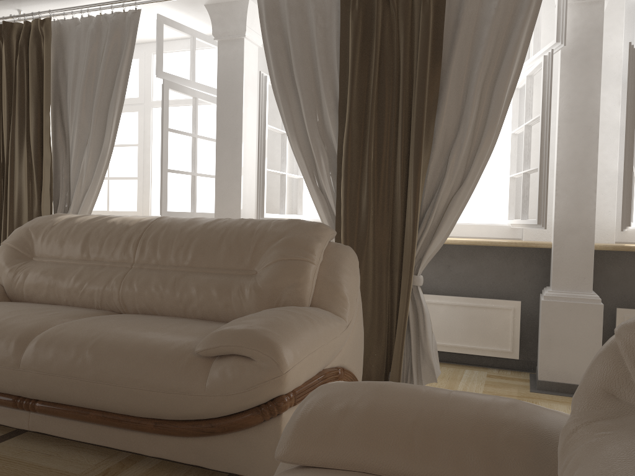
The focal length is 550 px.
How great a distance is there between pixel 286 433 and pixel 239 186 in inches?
108

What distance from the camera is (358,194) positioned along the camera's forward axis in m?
2.88

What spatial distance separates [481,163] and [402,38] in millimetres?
758

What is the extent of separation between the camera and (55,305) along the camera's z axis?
8.43 feet

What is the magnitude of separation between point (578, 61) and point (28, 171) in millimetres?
3489

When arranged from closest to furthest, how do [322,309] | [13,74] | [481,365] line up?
[322,309] < [481,365] < [13,74]

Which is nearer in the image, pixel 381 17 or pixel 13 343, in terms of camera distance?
pixel 13 343

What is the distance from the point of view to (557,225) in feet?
9.74

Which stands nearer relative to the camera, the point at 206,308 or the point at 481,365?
the point at 206,308

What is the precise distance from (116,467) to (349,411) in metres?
1.31

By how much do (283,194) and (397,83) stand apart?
1160 mm

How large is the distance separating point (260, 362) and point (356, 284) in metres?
0.84

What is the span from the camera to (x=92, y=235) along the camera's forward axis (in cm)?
272

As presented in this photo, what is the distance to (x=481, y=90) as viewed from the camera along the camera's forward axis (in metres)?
2.75

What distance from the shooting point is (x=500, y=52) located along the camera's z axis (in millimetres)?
2761

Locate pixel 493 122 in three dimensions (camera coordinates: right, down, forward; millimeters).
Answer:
(876, -575, 2732)

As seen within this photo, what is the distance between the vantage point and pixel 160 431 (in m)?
1.82

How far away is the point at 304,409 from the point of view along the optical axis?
1.07 m

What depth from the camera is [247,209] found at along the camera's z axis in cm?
374

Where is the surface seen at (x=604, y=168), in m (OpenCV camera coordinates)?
(1.68, -0.40, 3.21)

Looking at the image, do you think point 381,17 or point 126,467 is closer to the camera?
point 126,467

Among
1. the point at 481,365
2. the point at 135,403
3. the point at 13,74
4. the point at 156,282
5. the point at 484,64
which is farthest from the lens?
the point at 13,74

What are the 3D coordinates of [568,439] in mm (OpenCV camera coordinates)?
(356, 285, 779)
